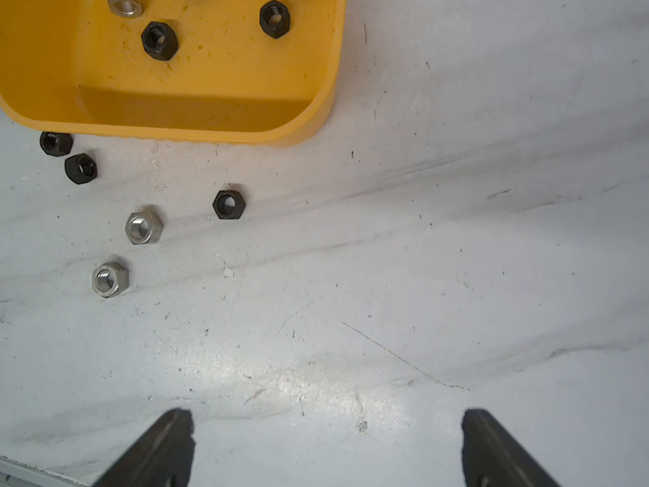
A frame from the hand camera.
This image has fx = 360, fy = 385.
gap fingertips the small black hexagonal metal nut near (157, 36) = 31 centimetres
gap fingertips the silver-grey nut near (111, 274) = 27 centimetres
